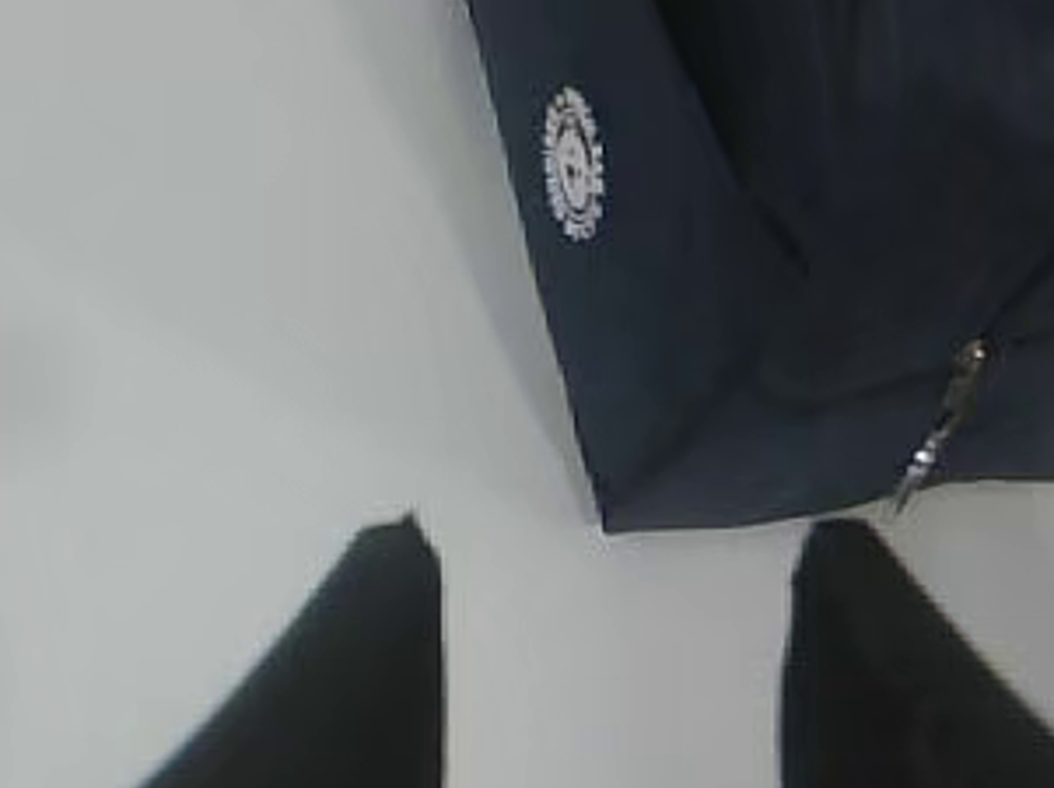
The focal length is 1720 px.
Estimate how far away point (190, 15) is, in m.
0.470
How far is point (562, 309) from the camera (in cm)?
42.5
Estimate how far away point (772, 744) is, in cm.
39.8
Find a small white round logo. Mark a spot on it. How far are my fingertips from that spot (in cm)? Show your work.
Where the fingertips would meet: at (617, 645), depth ≈ 12.0 cm
Small white round logo: at (572, 134), depth ≈ 40.0 cm
Ahead = object depth - fingertip depth = 40.0 - 12.0 = 28.0 cm
Right of the fingertips ≈ -0.5 cm
Down from the fingertips ≈ -4.5 cm
Straight-line distance = √(ahead² + right² + down²) = √(28.0² + (-0.5)² + (-4.5)²) = 28.4 cm
